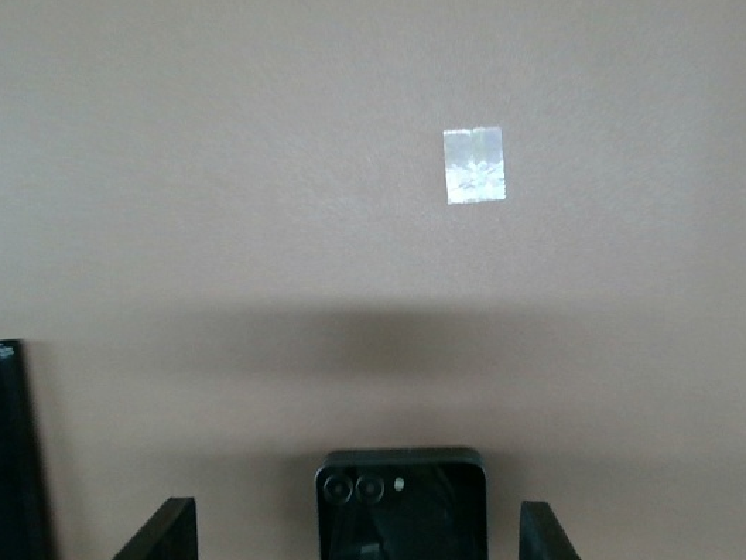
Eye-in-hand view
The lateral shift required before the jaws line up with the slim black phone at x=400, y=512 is 0.013 m right.
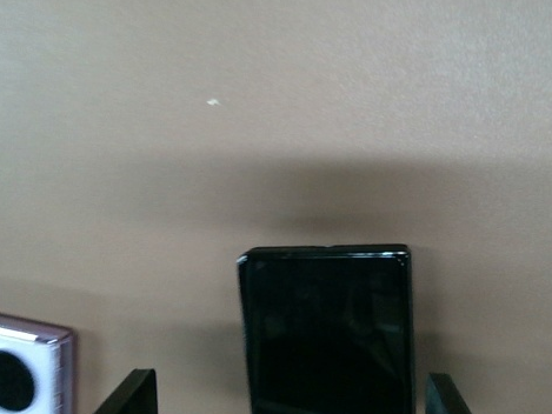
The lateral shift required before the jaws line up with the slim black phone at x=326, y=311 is 0.012 m right.
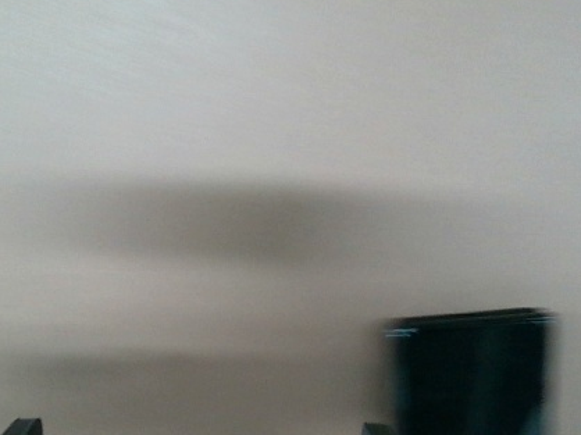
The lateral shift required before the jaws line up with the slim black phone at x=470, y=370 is 0.110 m right.
